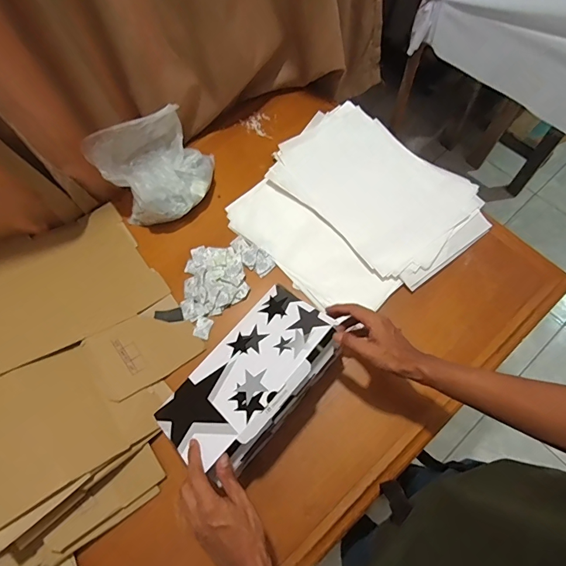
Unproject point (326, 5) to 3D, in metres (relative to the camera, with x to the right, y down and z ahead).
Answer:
(0.081, -0.518, 0.750)

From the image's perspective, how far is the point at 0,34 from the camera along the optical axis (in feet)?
1.813

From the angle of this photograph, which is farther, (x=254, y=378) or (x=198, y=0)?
(x=198, y=0)

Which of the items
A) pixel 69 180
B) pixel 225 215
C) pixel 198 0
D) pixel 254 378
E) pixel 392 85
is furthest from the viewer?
pixel 392 85

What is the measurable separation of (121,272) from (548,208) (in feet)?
5.527

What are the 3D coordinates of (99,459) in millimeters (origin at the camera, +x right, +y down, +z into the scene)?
(-288, 277, 630)

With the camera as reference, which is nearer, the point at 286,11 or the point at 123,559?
the point at 123,559

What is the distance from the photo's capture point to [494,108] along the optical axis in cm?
153.6

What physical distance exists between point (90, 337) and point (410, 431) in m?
0.587

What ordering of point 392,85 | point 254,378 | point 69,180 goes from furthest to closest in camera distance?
point 392,85 → point 69,180 → point 254,378

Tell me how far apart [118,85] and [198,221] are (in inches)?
11.23

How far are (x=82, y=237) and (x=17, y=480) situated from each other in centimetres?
46.1

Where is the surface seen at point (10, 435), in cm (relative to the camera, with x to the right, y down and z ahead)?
(-41.5, 23.3, 61.4)

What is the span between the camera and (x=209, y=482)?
511 millimetres

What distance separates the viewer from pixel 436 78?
66.40 inches

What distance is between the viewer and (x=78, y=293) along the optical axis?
775 mm

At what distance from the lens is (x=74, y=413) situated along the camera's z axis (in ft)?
2.148

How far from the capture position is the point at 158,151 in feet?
2.714

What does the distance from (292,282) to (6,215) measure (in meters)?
0.534

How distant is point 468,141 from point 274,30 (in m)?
1.195

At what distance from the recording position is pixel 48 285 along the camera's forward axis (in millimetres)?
771

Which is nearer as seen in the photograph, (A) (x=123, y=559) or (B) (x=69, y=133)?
(A) (x=123, y=559)

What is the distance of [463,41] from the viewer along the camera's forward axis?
0.956 metres
